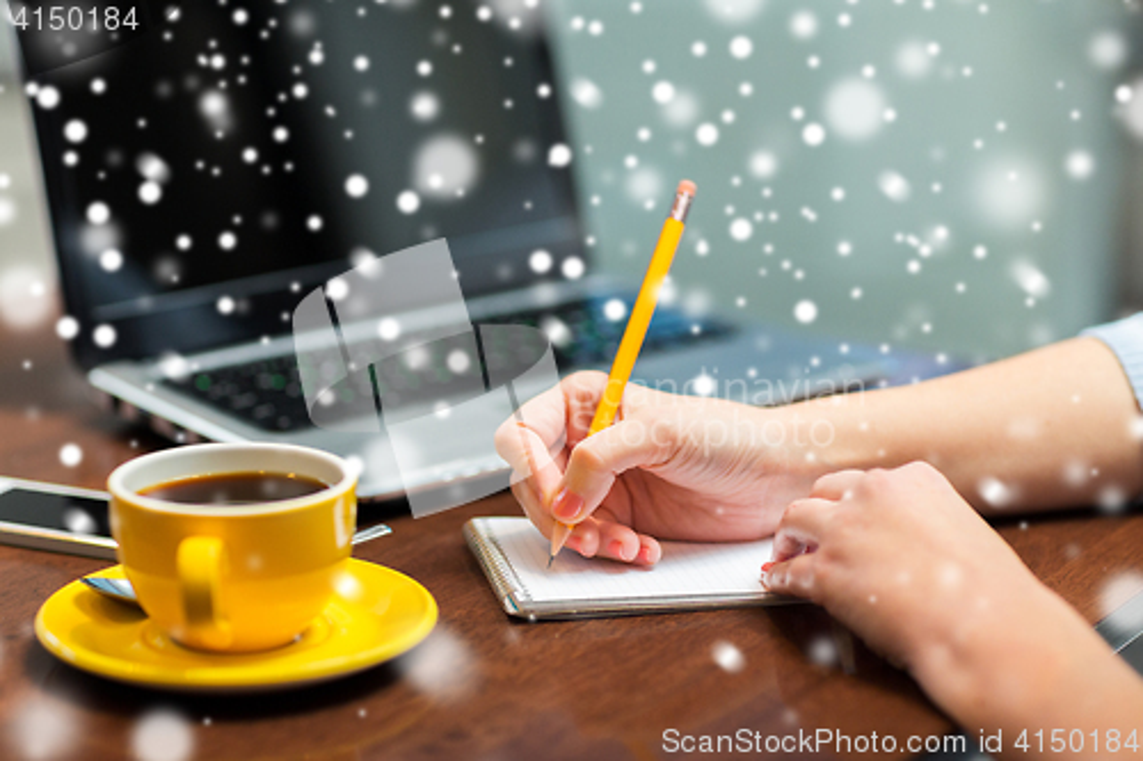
In this image, point (371, 131) is behind point (129, 286) by roughly 12.7 cm.
Looking at the yellow saucer at (289, 666) and the white notepad at (613, 579), what sits nearer the lens is the yellow saucer.
The distance between the camera and the yellow pencil at (636, 327) comes out to 49.5 cm.
The offset in depth of the laptop keyboard at (433, 375) relative to the yellow coffee cup at (234, 545) is 29.9 cm.
Measured in 3D, the distance from the white notepad at (613, 579) to the laptop keyboard at (433, 375) is 24.0 cm.
From where the picture was taken, point (716, 499) is about 52.6 cm away.
The camera sees point (83, 211) at a depth of 68.8 cm.
